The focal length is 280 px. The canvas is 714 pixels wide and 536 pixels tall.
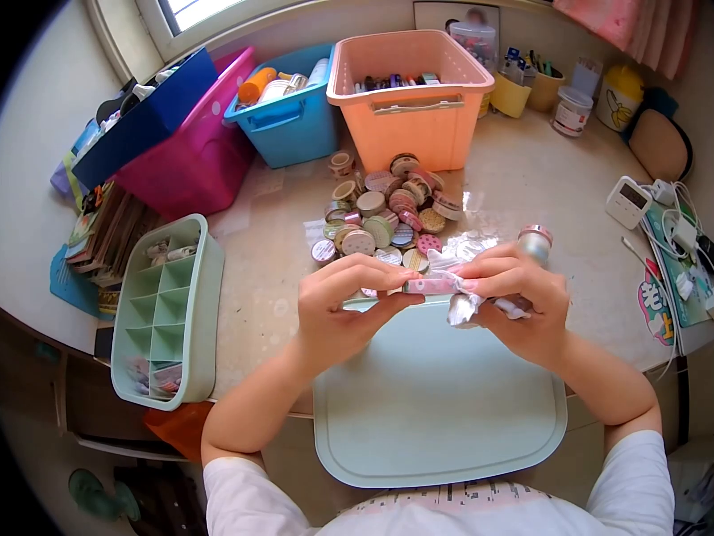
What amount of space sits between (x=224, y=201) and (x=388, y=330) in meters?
0.393

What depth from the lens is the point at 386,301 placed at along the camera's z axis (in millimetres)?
221

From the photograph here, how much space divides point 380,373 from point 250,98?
0.489 metres

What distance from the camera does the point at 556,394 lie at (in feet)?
0.784

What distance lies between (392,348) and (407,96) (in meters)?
0.300

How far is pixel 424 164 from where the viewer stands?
399mm

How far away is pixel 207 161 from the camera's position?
394mm

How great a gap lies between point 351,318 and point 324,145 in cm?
36.2

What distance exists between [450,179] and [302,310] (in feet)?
1.121

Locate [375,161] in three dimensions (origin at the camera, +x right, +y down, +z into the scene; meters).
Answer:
(0.026, -0.164, 0.400)

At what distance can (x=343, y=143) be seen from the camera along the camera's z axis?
1.572 feet

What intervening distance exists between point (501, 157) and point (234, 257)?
0.500 metres

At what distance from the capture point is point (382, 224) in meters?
0.346

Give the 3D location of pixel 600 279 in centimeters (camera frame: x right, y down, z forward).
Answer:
(36.0, 1.6, 29.0)

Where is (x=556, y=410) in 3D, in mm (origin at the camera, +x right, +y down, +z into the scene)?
(234, 173, 231)

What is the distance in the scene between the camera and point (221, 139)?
1.349 ft

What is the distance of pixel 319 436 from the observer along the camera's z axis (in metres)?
0.284

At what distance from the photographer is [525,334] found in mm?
188
